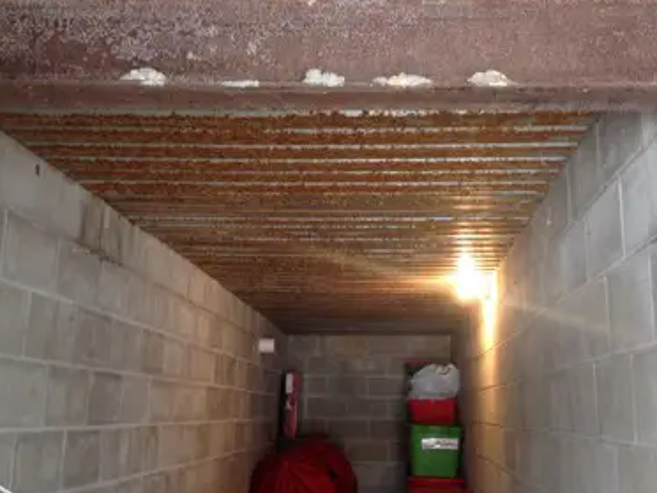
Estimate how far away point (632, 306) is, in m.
2.100
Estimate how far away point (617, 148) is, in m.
2.189
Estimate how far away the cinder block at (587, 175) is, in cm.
253.8
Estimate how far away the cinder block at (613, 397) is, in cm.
223.2
